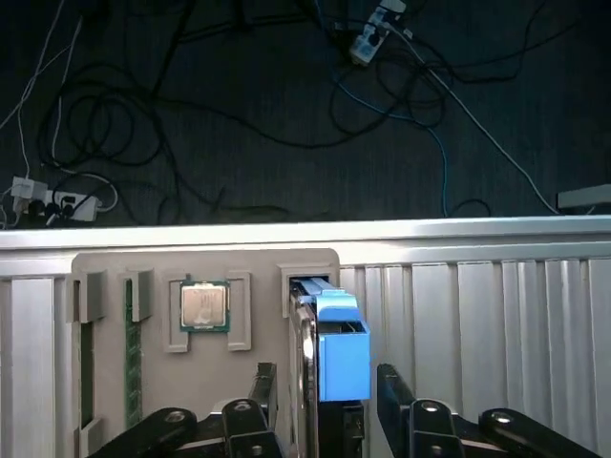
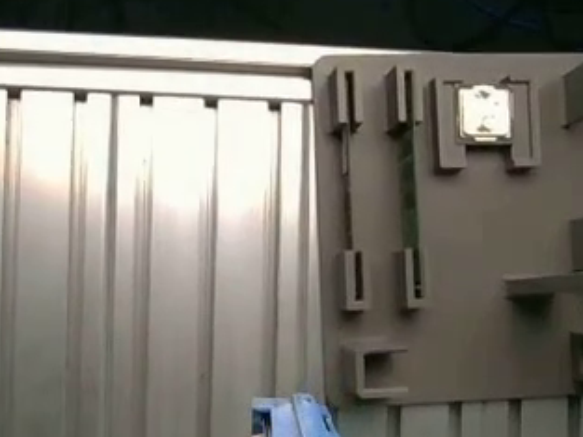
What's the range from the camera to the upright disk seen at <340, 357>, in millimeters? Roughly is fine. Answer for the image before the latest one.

130 mm

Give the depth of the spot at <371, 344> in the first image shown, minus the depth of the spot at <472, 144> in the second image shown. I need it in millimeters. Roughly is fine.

-164 mm

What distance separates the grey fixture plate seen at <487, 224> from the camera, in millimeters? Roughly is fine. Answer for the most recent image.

472 mm

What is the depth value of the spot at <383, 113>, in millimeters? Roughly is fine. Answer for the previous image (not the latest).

1138 mm

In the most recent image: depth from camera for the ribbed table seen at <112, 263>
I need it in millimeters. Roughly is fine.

442 mm

